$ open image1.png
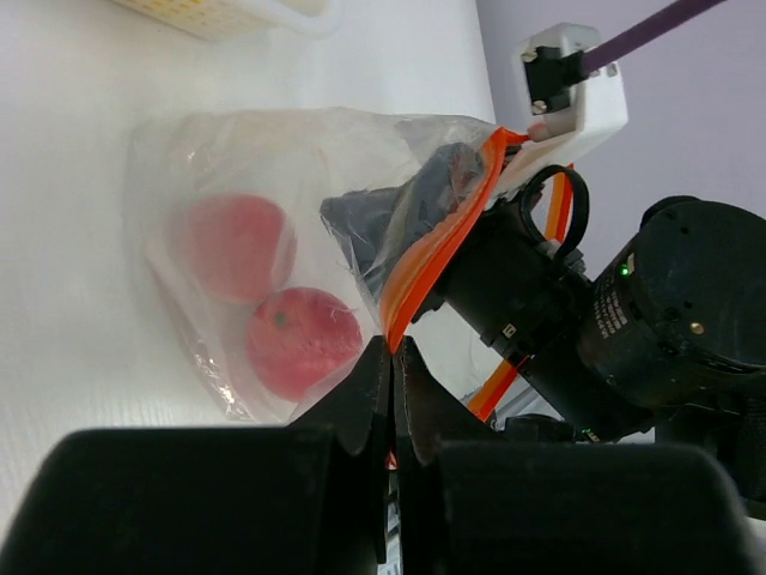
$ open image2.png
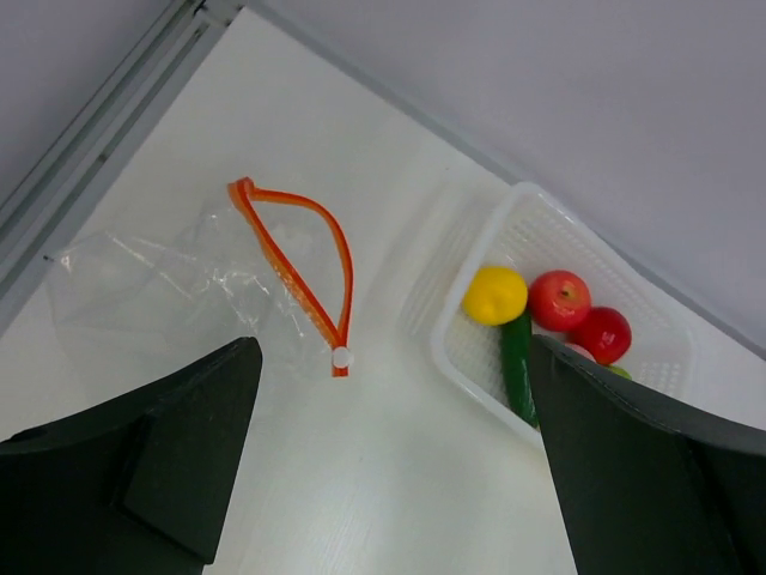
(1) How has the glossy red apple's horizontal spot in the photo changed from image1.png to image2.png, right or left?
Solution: Right
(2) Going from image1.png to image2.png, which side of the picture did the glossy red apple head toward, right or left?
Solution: Right
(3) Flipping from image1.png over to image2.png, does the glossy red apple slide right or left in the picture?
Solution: Right
